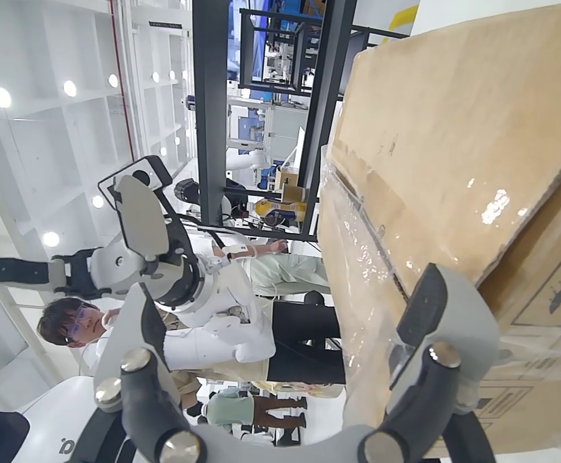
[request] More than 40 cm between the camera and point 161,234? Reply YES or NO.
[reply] NO
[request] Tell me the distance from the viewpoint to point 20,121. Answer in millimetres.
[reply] 2961 mm
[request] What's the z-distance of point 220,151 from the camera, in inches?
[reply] 38.0 in
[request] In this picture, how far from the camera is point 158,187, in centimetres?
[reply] 29.3 cm
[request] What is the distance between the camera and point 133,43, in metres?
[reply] 4.413 m
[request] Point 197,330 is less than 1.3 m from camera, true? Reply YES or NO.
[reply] YES
